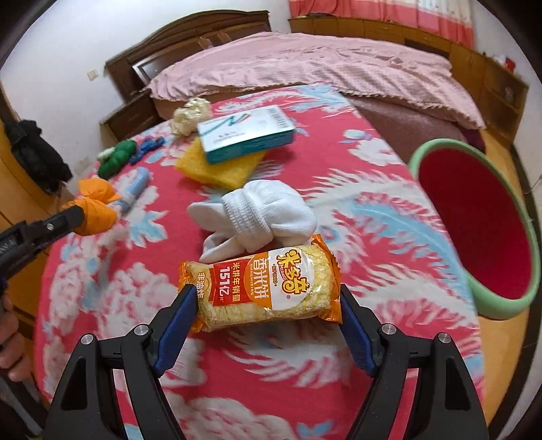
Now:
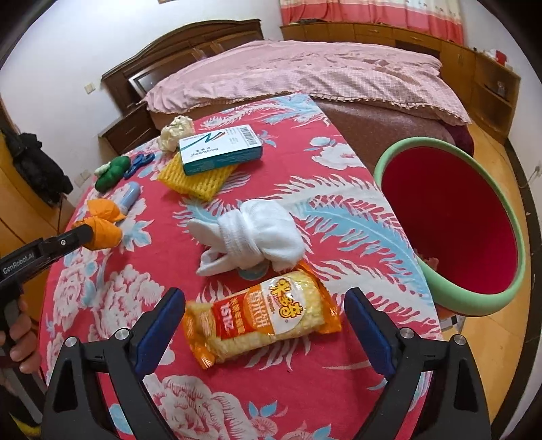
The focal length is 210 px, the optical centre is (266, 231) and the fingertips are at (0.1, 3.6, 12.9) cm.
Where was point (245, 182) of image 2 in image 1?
[279, 172]
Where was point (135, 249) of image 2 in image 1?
[146, 245]
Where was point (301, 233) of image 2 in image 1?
[351, 232]
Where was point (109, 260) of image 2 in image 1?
[114, 256]
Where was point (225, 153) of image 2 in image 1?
[253, 138]
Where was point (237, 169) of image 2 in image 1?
[268, 157]
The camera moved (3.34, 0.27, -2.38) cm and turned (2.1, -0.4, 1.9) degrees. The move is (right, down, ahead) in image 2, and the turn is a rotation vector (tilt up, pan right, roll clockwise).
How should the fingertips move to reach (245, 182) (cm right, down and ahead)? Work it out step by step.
Same point in image 1: (279, 172)
Lens distortion: small
Corrected for the turn = (279, 172) rotated by (-2.1, 0.4, -1.9) degrees = (279, 180)
Shift in x = 279 − 245 = 34 px
Pixels from centre = 279 − 266 = 13 px
Depth = (focal length × move right − pixels from centre × move ahead) / shift = (210 × 3.34 − 13 × (-2.38)) / 34 = (701.4 − (-30.94)) / 34 = 732.34 / 34 = 21.5 cm
Right of the camera = (x − centre x) × depth / focal length = (245 − 266) × 21.5 / 210 = -2.1 cm
Down from the camera = (y − centre y) × depth / focal length = (182 − 231) × 21.5 / 210 = -5.0 cm
From the fingertips = (right, down, depth) − fingertips = (-2.1, -5.0, 21.5) − (0.1, 3.6, 12.9) = (-2.2, -8.6, 8.6) cm
Is that point where the fingertips would close? no
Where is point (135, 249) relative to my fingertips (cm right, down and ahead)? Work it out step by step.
Same point in image 1: (146, 245)
Lens distortion: too large to triangulate
Depth by eye ≈ 20.2 cm
Right of the camera ≈ -14.7 cm
Down from the camera ≈ 2.0 cm
From the fingertips = (right, down, depth) − fingertips = (-14.7, 2.0, 20.2) − (0.1, 3.6, 12.9) = (-14.8, -1.6, 7.3) cm
Is that point where the fingertips would close? no
